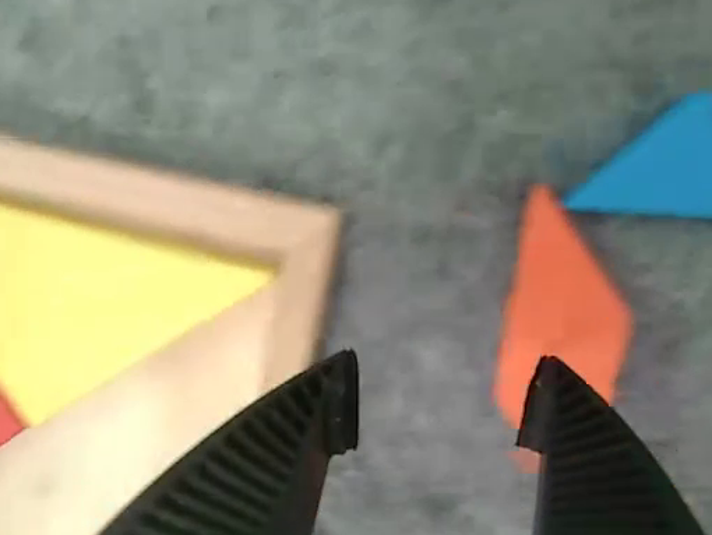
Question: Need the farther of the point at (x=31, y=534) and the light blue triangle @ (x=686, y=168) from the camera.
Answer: The point at (x=31, y=534)

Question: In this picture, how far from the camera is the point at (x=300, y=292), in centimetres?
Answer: 13.9 centimetres

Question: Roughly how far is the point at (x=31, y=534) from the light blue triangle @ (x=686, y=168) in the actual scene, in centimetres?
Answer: 18.3 centimetres

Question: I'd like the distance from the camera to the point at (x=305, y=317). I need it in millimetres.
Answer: 140 millimetres

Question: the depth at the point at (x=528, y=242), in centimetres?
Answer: 13.8 centimetres

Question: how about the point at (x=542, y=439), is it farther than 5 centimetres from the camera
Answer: Yes

